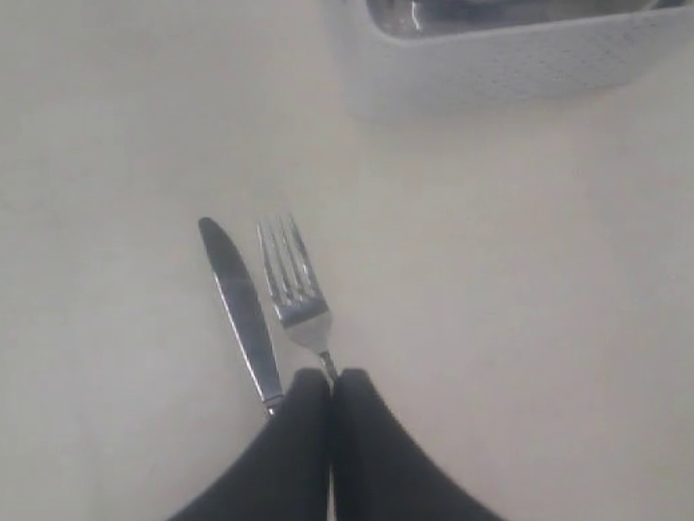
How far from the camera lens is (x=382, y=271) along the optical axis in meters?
0.351

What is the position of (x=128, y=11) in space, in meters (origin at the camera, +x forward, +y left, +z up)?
(0.368, 0.122, 0.140)

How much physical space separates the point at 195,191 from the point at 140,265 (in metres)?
0.048

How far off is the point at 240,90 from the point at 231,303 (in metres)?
0.123

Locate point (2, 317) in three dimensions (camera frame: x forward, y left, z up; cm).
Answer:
(31.2, 16.4, -2.7)

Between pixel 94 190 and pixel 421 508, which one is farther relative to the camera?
pixel 94 190

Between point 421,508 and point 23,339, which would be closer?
point 421,508

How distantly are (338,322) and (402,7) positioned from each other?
18.6cm

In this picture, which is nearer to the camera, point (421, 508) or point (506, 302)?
point (421, 508)

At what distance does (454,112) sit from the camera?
38.5 centimetres

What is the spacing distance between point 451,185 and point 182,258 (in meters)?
0.154

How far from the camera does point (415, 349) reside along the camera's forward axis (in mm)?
342

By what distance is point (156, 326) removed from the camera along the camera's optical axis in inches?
12.71

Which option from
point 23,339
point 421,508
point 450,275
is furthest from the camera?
point 450,275

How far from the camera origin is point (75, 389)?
0.309 meters

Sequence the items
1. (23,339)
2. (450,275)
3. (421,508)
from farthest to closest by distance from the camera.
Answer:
(450,275) → (23,339) → (421,508)

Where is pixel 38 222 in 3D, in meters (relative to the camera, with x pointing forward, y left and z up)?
(0.327, 0.154, 0.019)

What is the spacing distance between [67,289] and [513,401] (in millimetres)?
231

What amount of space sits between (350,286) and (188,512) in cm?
27.7

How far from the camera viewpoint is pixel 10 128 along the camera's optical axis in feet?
1.108

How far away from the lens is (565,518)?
33.0 cm

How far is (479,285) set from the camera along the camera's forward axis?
0.358 meters

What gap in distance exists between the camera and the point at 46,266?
0.322 metres
